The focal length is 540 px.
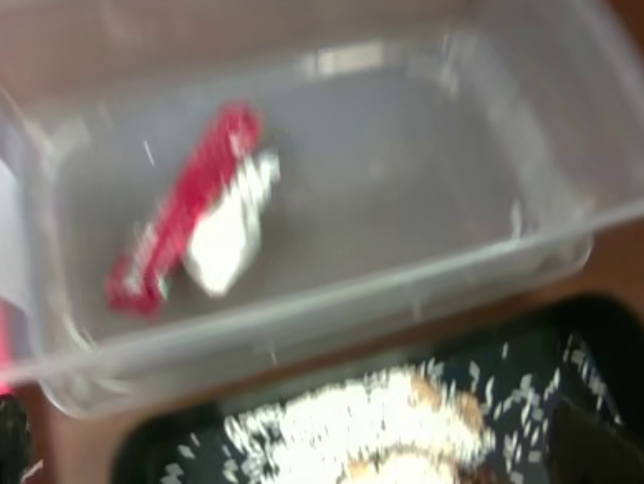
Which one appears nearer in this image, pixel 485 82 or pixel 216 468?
pixel 216 468

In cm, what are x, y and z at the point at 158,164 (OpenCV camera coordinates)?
(-10.0, -4.7, 31.9)

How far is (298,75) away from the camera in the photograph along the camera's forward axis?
0.35m

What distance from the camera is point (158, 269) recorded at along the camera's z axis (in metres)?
0.25

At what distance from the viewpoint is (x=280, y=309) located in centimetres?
20.0

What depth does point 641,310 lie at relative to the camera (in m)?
0.32

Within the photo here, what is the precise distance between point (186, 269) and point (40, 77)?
0.450ft

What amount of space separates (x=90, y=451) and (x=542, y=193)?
0.952ft

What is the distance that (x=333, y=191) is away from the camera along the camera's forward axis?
327 millimetres

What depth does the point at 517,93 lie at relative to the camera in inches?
13.60

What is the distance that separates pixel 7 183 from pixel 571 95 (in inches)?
12.00

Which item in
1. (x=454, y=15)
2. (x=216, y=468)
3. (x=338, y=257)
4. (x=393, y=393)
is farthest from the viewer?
(x=454, y=15)

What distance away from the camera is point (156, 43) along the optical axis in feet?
0.95

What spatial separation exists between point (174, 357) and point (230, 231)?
0.07 m

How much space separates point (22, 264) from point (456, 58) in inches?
11.77

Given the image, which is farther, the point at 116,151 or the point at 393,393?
the point at 116,151

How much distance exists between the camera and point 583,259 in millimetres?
323

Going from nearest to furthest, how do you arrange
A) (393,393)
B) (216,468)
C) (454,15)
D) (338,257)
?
(216,468) < (393,393) < (338,257) < (454,15)

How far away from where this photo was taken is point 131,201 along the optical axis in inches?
12.14

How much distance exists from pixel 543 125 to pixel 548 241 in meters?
0.13

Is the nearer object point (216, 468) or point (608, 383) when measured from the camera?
point (216, 468)

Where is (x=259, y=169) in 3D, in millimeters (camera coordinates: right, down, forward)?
(-35, -40, 296)

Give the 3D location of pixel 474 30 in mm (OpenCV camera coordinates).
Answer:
(101, -141, 361)
